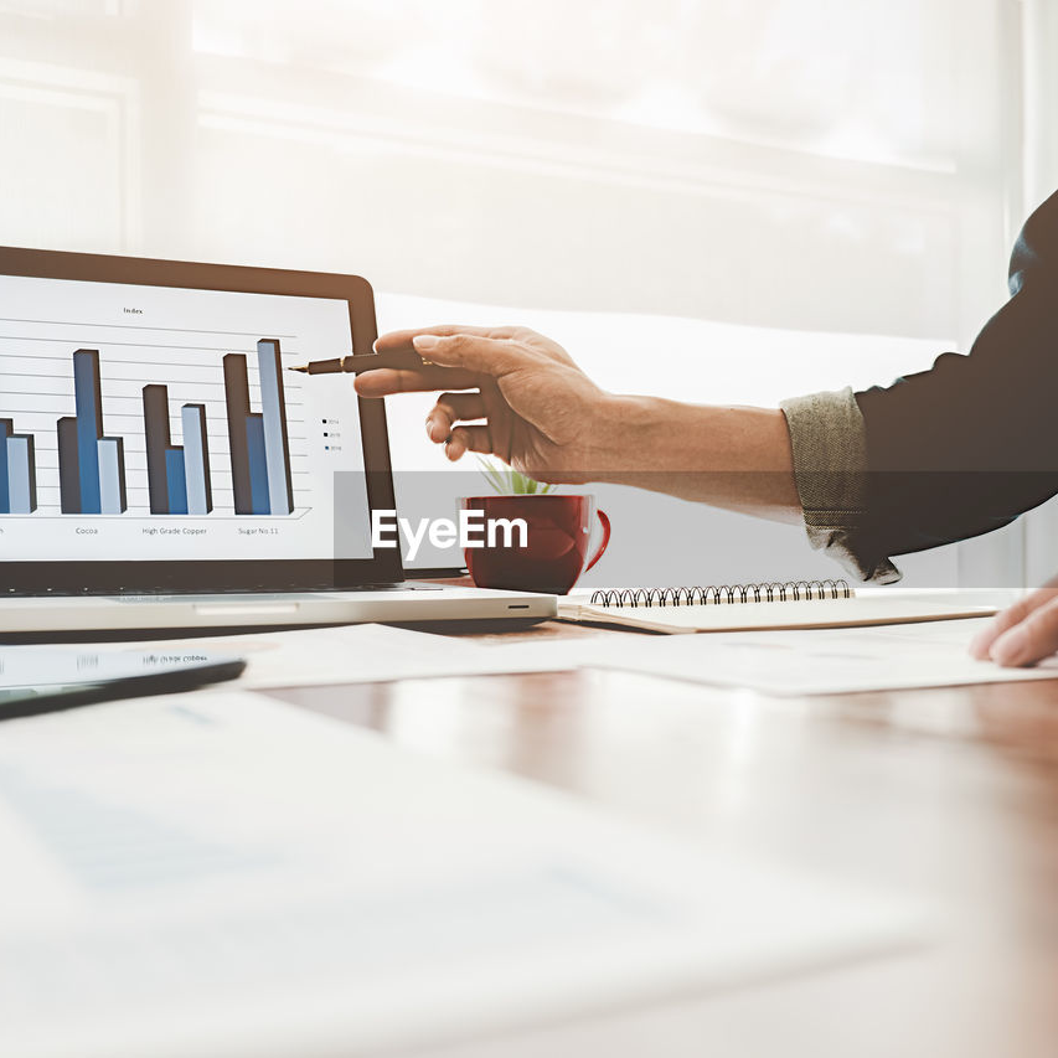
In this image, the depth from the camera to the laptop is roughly 78.8 cm.
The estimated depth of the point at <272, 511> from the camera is 80.8 cm.
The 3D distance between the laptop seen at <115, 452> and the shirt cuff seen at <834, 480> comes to 41.6 cm.
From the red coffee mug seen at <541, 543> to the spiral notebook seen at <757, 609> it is 13.8 cm.
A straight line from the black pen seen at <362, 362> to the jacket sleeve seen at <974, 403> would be 38.1 cm long.
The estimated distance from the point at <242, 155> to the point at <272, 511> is 38.7 cm.
